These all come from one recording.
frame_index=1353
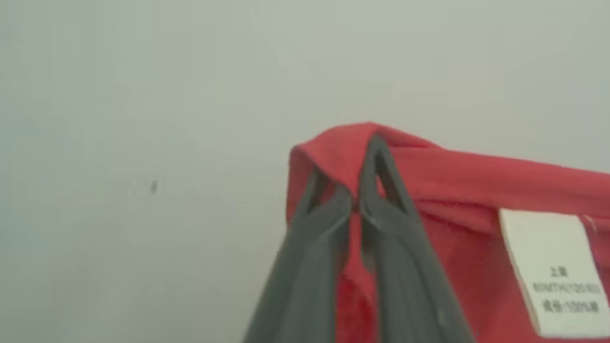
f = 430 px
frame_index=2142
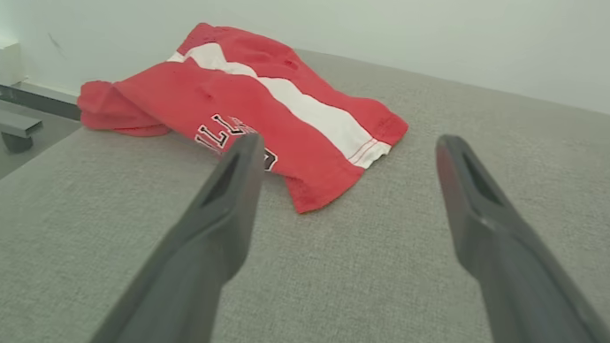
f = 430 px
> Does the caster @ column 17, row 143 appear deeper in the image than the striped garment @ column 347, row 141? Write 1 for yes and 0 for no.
1
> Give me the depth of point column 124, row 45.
Approx. 85.4 centimeters
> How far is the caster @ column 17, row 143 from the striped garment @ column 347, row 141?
Approx. 81.7 centimeters
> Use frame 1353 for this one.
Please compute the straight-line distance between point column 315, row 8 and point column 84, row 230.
Approx. 22.1 centimeters
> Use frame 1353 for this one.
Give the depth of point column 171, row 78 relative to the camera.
Approx. 28.8 centimeters
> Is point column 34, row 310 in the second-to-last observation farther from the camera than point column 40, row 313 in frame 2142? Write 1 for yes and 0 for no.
1
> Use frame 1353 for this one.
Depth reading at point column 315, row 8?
Approx. 30.0 centimeters
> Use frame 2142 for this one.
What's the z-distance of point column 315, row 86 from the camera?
Approx. 39.3 centimeters
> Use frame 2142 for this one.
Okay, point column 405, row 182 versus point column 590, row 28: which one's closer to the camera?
Point column 405, row 182
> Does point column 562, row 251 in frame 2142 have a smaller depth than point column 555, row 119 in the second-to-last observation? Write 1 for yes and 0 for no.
1
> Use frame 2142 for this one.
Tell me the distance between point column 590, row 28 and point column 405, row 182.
Approx. 49.6 centimeters
